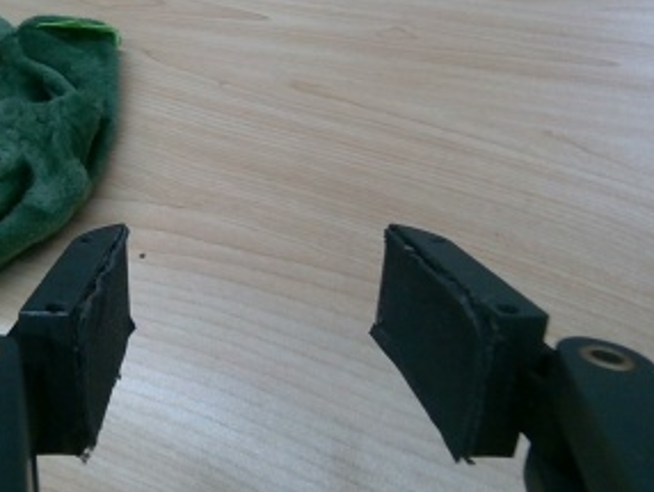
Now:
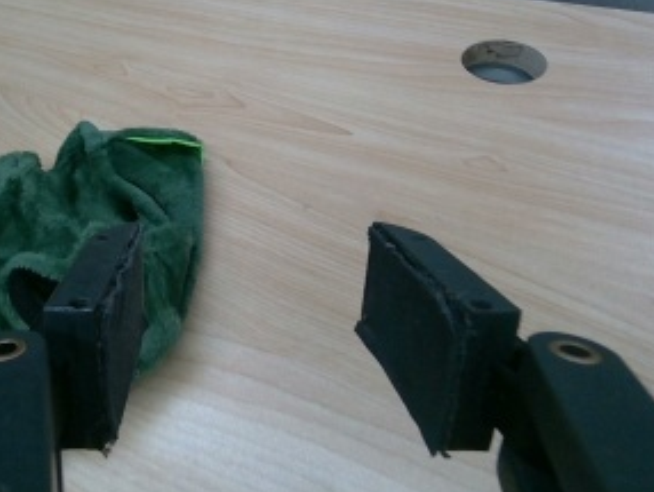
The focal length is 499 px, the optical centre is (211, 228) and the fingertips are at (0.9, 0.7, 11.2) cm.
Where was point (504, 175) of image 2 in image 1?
[414, 41]
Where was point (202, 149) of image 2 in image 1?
[117, 37]
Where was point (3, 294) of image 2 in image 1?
out of view
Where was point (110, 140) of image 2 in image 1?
[21, 28]
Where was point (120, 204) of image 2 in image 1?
[35, 91]
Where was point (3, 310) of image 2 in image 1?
out of view
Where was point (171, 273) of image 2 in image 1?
[78, 132]
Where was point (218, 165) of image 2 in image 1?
[136, 56]
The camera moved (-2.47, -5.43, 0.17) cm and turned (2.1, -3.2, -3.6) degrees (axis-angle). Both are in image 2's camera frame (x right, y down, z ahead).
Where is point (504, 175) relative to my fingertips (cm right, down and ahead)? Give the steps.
Same point in image 1: (414, 41)
Lens distortion: small
With the camera's turn undone = (414, 41) rotated by (-2.1, 3.2, 3.6) degrees = (455, 71)
Shift in y = 71 - 175 = -104 px
Pixels from centre = 71 - 228 = -157 px
Depth = (focal length * move down - pixels from centre * move ahead) / shift = (499 * (-5.43) - (-157) * 0.17) / (-104) = (-2709.57 - (-26.69)) / (-104) = -2682.88 / (-104) = 25.8 cm
Right of the camera ≈ 15.3 cm
Down from the camera ≈ -2.8 cm
From the fingertips = (right, down, depth) - fingertips = (15.3, -2.8, 25.8) - (0.9, 0.7, 11.2) = (14.4, -3.5, 14.6) cm
Would the fingertips close on that exact spot? no
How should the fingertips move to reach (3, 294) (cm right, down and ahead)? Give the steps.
Same point in image 1: out of view, so can't triangulate
Depth ≈ 21.5 cm
Right of the camera = (x - centre x) * depth / focal length = (3 - 211) * 21.5 / 499 = -9.0 cm
Down from the camera = (y - centre y) * depth / focal length = (294 - 228) * 21.5 / 499 = 2.8 cm
From the fingertips = (right, down, depth) - fingertips = (-9.0, 2.8, 21.5) - (0.9, 0.7, 11.2) = (-9.9, 2.1, 10.3) cm
Would the fingertips close on that exact spot? no
